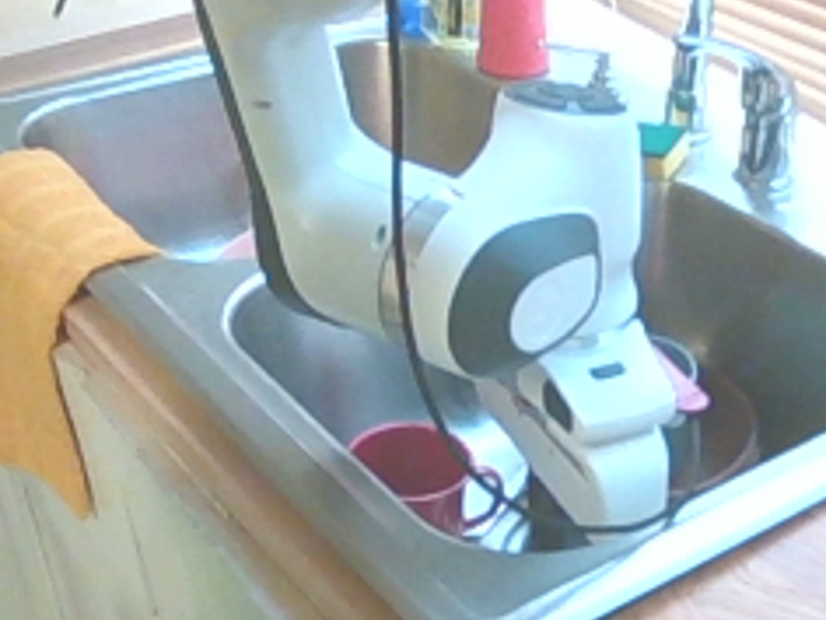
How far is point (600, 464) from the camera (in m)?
0.773
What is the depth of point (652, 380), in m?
0.784
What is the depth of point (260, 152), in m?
0.685
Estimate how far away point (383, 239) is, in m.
0.693
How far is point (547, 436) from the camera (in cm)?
84.4
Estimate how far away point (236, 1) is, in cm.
57.9
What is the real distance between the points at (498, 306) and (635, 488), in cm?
15.9
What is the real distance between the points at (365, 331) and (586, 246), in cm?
12.4
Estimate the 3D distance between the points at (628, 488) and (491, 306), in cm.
15.8
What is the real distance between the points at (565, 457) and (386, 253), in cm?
19.0
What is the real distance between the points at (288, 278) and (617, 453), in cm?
20.3
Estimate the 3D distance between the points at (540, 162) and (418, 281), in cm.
8.9
